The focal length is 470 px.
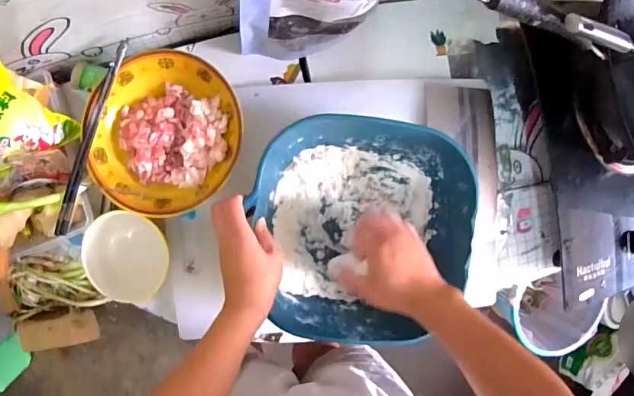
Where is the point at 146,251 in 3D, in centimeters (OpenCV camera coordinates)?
(-21.9, 6.8, 57.7)

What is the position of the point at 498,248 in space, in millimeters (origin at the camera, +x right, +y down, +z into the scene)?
(264, 71, 648)

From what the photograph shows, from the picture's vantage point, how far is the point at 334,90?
582 millimetres

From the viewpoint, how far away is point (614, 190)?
57.8 centimetres

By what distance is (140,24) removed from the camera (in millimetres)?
494

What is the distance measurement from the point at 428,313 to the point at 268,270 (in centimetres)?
16.5

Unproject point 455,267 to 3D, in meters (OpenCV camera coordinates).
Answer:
(0.163, 0.081, 0.534)

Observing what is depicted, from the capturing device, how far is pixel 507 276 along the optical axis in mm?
649

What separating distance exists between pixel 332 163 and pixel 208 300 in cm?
23.7

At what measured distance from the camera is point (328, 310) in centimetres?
56.6

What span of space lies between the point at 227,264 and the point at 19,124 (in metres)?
0.265

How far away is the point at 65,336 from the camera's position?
1057 millimetres

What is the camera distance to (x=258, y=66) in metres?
0.591

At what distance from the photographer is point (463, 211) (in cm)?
54.1

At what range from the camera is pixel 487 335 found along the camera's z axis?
389mm

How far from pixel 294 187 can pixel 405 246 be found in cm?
16.1
